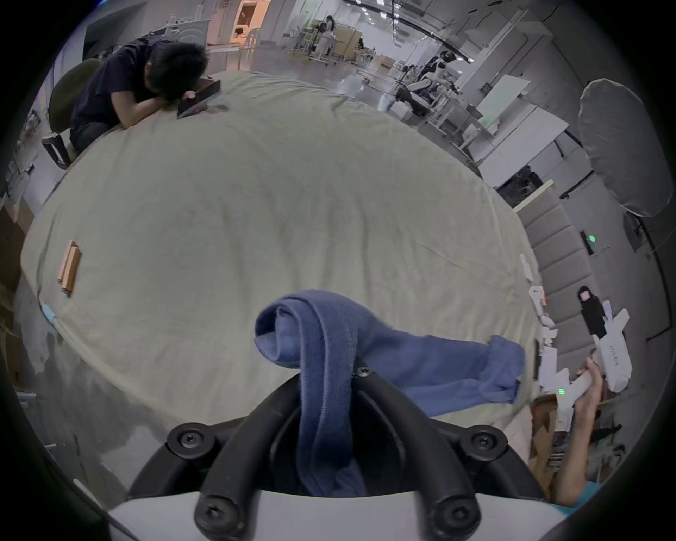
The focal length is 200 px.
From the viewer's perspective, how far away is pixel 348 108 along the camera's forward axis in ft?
2.012

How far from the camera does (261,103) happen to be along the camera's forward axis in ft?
1.448

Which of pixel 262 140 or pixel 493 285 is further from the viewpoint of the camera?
pixel 493 285

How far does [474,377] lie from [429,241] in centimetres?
30.4

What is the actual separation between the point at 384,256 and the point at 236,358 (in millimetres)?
275

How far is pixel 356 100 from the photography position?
70.7 cm

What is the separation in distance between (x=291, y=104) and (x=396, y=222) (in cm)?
52.4

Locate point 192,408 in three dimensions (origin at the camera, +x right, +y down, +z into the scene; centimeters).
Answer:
(-16.7, 15.6, 15.3)

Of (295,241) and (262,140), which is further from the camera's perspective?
(262,140)

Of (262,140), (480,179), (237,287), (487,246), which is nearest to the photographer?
(237,287)

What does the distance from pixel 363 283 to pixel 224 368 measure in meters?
0.225

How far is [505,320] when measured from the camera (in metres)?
0.445

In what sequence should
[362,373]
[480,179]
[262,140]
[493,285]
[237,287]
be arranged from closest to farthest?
[362,373] → [237,287] → [262,140] → [493,285] → [480,179]

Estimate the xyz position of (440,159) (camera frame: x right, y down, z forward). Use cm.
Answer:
(44.9, -49.1, 71.7)

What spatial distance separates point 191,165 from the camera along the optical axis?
0.276 m

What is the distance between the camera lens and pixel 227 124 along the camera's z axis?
0.356 meters

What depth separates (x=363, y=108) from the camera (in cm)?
67.2

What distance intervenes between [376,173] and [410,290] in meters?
0.298

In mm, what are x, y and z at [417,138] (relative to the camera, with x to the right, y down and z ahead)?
(351, -590, 723)

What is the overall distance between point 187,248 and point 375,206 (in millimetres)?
344

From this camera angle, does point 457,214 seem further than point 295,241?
Yes

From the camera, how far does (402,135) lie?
0.663 m

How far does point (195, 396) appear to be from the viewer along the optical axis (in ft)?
0.528
